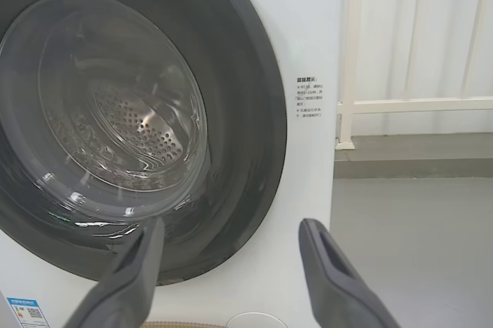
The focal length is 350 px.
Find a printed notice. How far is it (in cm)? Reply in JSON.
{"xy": [308, 88], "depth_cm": 38.1}
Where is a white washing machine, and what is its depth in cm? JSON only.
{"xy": [110, 48], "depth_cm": 42.1}
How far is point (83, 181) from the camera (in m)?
0.509
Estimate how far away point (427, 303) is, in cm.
68.1
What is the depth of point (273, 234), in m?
0.472
